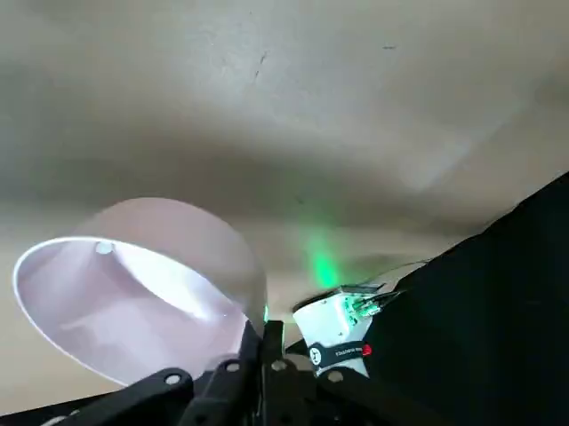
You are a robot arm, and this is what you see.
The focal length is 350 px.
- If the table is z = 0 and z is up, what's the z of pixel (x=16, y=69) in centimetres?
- 0.0cm
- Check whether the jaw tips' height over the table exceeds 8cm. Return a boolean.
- true
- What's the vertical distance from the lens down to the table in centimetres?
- 22.5cm
